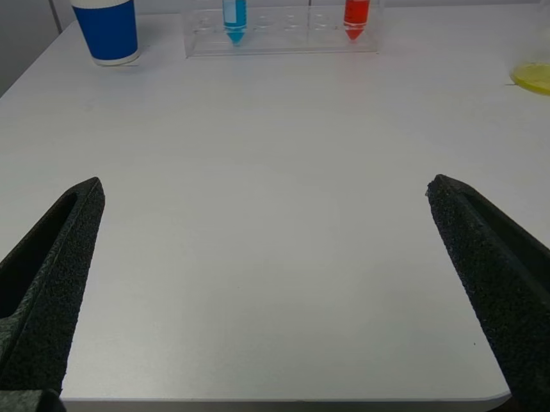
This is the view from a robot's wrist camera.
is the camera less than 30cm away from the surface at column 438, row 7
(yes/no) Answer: no
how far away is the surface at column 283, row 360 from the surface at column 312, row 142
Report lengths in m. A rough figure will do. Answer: Around 0.21m.
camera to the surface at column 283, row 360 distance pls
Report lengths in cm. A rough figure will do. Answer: It's roughly 23cm from the lens.
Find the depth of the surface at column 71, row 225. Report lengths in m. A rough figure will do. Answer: It's 0.09m away.
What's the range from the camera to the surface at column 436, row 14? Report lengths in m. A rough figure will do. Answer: Close to 0.62m.
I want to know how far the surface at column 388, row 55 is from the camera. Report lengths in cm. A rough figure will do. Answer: It's 51cm away.
